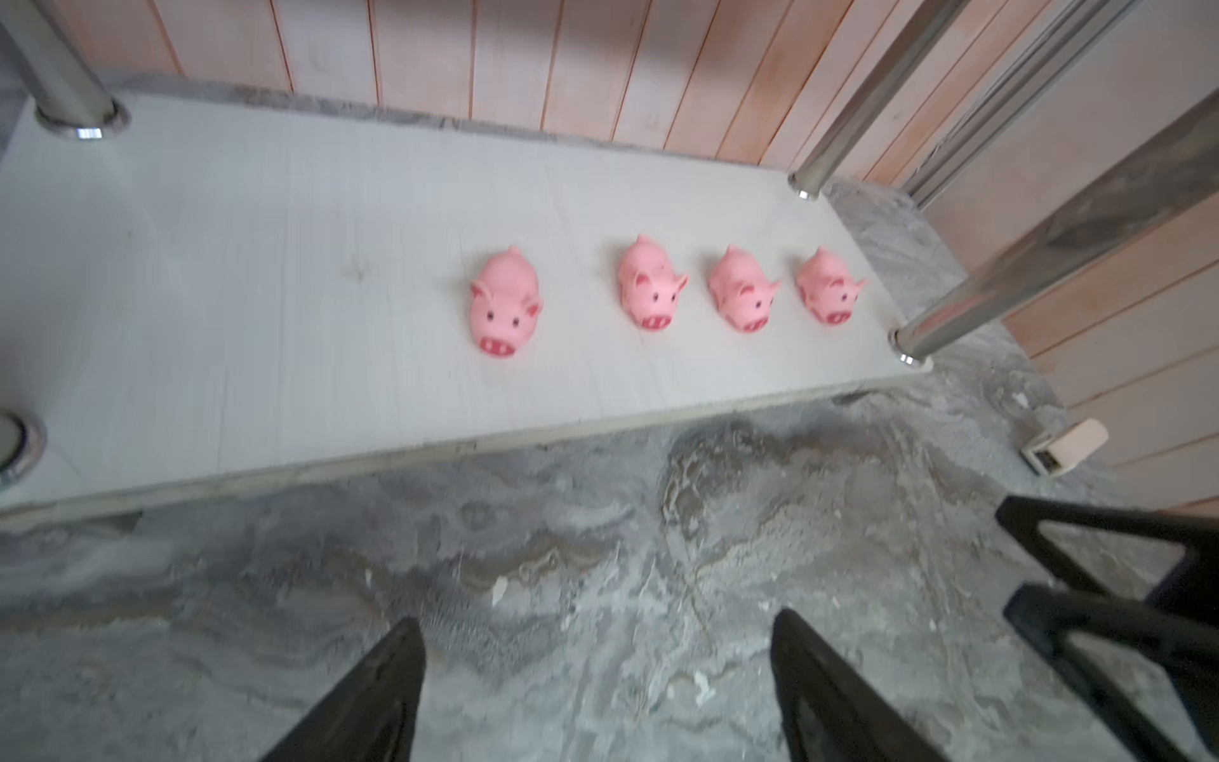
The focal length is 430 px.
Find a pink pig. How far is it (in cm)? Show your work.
Position in the image: (505, 308)
Edge pixels: (506, 250), (506, 356)
Size in the image = 356 - 250 = 106 px
Actual size ~ 4.6 cm
Depth = focal length * actual size / size in the image = 430 * 4.6 / 106 = 18.7 cm
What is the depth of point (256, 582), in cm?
18.9
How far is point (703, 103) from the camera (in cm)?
44.3
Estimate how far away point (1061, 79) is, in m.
0.469
